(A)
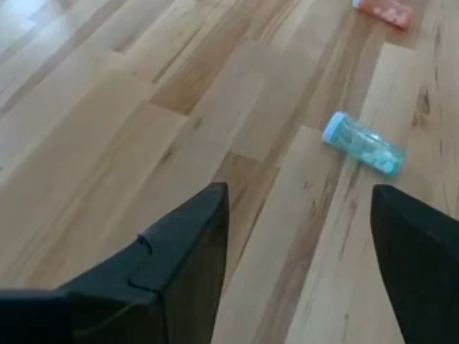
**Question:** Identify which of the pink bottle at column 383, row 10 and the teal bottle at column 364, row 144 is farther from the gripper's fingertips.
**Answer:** The pink bottle.

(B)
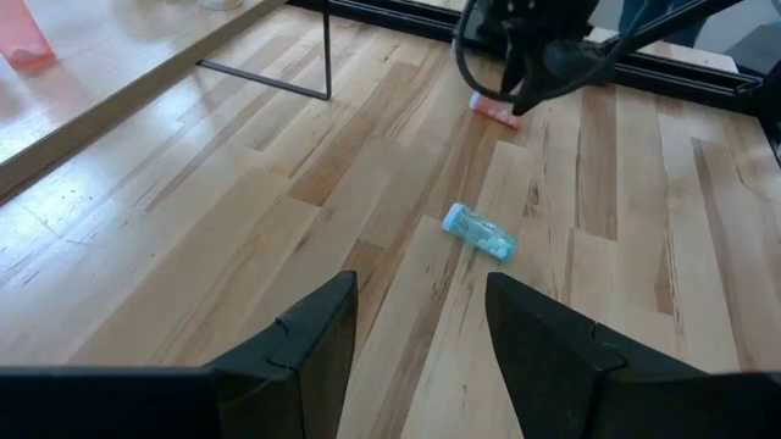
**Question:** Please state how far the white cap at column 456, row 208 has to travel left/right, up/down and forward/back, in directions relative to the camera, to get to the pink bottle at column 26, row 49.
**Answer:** Left 26.1cm / up 8.5cm / back 12.0cm.

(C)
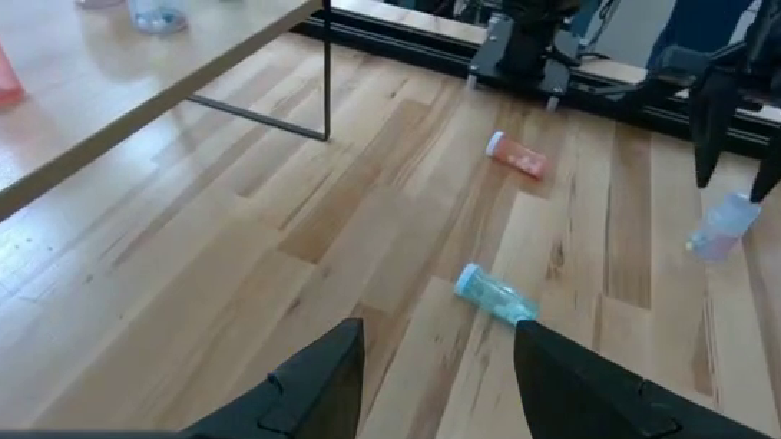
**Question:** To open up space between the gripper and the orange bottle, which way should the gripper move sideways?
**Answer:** Left.

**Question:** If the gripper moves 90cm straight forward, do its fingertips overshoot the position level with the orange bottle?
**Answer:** Yes.

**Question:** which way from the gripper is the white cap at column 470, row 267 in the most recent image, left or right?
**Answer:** Right.

